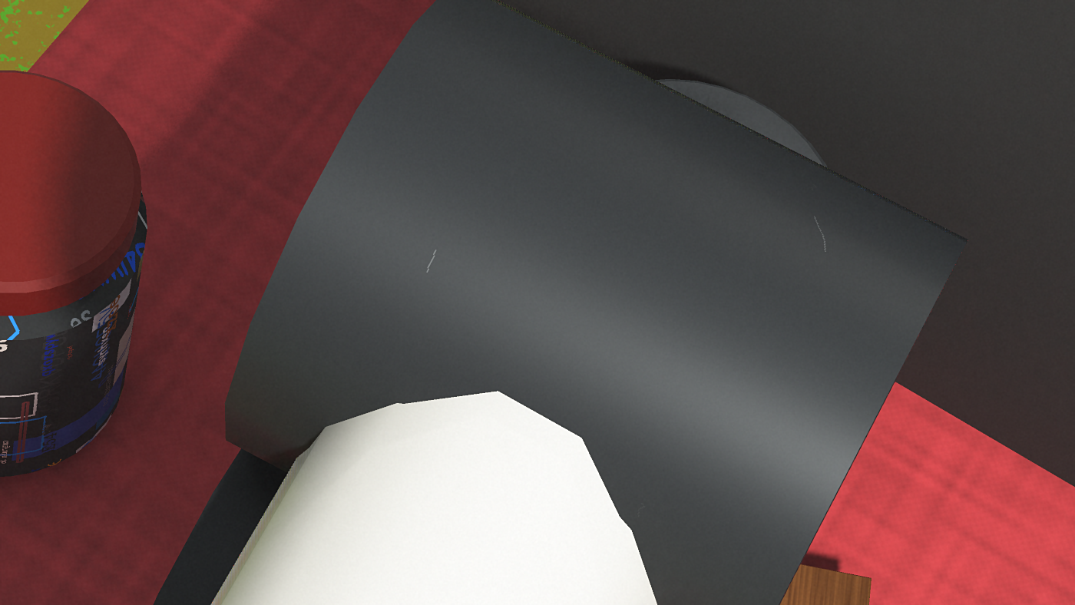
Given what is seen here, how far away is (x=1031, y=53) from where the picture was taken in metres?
0.897

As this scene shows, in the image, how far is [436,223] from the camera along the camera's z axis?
63.6 cm

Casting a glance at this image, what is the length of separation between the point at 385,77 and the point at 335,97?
1.325ft

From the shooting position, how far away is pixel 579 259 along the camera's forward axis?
0.634 m

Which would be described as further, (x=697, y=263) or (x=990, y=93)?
(x=990, y=93)

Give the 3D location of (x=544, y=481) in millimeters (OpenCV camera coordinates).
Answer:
(1, 31, 631)

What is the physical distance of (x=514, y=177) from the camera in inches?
25.11

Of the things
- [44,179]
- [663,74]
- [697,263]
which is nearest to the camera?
[697,263]

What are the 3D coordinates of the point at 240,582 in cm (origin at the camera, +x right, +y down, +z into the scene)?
(-5.2, 4.9, 64.0)

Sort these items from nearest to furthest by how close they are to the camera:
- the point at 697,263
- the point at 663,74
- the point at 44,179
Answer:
the point at 697,263 → the point at 44,179 → the point at 663,74

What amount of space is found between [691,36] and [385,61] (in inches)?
4.97

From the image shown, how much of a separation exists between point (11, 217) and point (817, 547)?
24.7 centimetres

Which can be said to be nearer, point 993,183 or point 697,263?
point 697,263

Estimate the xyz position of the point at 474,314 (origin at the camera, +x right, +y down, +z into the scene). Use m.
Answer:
(-0.011, 0.002, 0.634)

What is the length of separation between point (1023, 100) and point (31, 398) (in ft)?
0.860

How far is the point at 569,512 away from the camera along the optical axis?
632 millimetres

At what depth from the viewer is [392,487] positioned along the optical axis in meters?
0.633

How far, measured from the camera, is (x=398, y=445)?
0.637 m

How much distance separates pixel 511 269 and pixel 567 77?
0.138 feet

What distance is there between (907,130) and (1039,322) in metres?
0.070

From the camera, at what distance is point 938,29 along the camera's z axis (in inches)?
35.78

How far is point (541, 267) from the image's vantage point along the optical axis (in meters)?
0.634
